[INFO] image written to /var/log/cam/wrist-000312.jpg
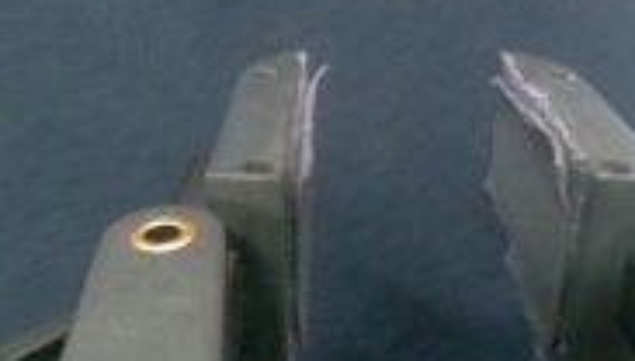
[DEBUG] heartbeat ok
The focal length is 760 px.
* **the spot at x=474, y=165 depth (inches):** 5.5
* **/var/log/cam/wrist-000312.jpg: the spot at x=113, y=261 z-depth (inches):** 2.7
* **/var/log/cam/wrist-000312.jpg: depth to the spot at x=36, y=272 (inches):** 5.2
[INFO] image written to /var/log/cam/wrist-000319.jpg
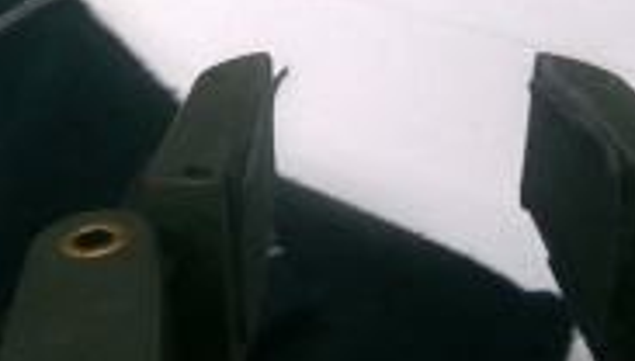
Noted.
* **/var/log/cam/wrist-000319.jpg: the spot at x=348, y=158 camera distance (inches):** 8.4
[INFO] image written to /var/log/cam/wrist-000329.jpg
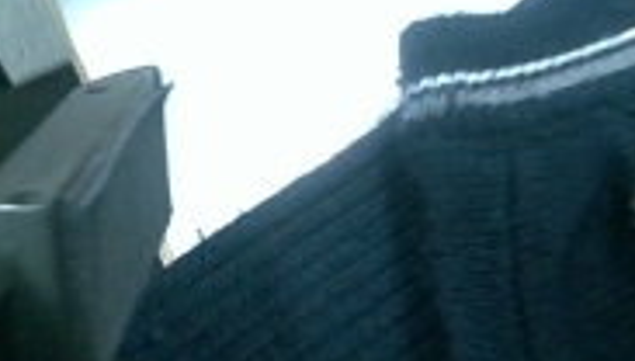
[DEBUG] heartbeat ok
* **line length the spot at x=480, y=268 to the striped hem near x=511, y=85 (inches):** 1.2
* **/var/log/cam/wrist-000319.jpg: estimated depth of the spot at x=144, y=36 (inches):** 9.4
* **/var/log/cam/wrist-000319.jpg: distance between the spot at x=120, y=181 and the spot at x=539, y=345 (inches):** 4.4
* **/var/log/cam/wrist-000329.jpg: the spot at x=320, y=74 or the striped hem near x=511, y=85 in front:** striped hem near x=511, y=85
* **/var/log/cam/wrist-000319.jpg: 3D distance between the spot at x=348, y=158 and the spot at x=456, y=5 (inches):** 2.8
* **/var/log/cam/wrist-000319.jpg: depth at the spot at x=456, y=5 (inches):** 9.7
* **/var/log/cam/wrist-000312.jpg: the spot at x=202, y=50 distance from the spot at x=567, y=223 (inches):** 4.3
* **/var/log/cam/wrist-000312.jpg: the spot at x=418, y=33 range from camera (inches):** 6.6
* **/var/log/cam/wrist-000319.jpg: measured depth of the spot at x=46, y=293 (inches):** 2.6
